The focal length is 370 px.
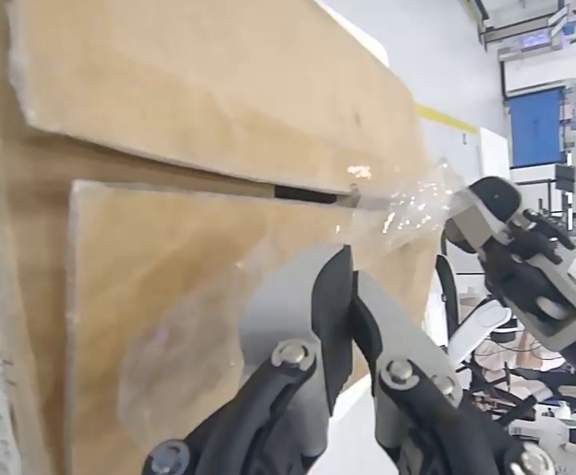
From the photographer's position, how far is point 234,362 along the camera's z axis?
0.14 metres

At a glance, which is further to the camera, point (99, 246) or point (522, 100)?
point (522, 100)

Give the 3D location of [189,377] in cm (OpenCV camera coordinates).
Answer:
(-3.3, 4.7, 12.6)

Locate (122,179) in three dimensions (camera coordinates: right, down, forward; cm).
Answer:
(-5.1, -1.8, 12.6)

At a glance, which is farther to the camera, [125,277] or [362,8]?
[362,8]

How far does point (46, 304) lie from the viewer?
110 mm

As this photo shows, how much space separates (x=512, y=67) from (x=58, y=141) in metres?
6.72

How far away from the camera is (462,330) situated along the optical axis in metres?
1.85

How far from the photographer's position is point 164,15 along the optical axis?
0.13m

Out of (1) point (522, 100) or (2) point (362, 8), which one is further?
(1) point (522, 100)

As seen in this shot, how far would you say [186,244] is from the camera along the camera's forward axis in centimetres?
12.0

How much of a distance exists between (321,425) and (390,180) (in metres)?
0.19

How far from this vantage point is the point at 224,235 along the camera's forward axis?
0.13 meters

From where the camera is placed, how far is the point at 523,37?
16.153ft

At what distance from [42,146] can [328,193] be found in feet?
0.39

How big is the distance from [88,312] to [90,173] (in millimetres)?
43

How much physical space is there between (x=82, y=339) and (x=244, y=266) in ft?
0.18

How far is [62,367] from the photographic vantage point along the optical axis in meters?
0.11

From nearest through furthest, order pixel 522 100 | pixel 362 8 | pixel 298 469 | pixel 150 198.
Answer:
pixel 298 469, pixel 150 198, pixel 362 8, pixel 522 100

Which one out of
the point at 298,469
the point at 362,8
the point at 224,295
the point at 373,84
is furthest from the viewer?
the point at 362,8

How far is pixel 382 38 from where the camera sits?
7.469 ft

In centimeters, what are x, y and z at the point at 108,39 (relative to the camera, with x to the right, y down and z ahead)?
(-4.9, -5.4, 11.2)

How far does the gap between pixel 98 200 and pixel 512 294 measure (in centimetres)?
21.2
